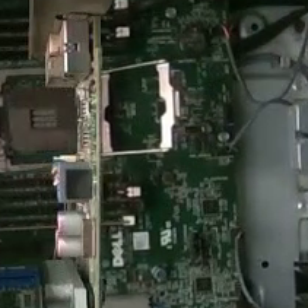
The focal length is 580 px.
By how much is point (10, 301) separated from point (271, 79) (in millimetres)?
264

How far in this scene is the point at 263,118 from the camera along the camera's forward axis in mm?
472

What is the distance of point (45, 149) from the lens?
0.42 m

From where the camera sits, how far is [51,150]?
0.42m

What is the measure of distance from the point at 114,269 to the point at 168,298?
47mm

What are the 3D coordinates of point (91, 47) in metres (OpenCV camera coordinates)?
(-0.016, -0.027, 0.150)

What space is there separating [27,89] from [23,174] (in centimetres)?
6.3

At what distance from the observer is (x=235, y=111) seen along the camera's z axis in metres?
0.46

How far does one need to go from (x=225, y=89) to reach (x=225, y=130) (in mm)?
31

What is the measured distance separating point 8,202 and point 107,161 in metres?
0.08

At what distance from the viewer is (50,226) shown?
0.41 metres

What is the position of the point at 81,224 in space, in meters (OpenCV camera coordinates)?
(-0.019, 0.019, 0.151)

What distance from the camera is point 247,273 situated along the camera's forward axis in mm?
462

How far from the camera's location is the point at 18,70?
0.42m

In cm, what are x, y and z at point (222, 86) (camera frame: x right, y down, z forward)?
(4.9, -5.0, 45.5)

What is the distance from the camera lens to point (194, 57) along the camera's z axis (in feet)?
1.47

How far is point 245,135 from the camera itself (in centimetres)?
46.8
